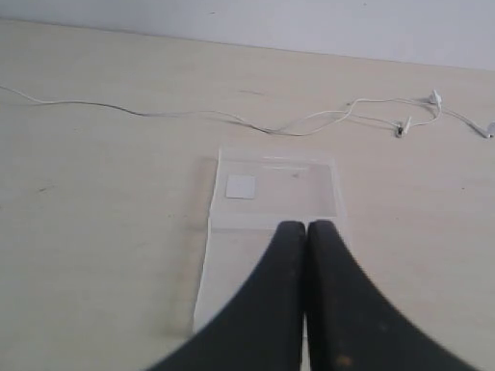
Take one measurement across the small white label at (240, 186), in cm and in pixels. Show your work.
Real span: about 2.6 cm
Edges: (226, 186), (255, 186)
Span in pixels = 255 - 226 = 29 px
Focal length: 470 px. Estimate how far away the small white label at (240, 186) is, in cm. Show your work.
Depth = focal length * real span / span in pixels = 470 * 2.6 / 29 = 42.1 cm
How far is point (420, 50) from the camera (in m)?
0.703
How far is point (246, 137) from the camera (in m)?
0.497
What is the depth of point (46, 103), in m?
0.508
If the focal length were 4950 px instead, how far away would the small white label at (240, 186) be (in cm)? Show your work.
Depth = focal length * real span / span in pixels = 4950 * 2.6 / 29 = 443.8 cm
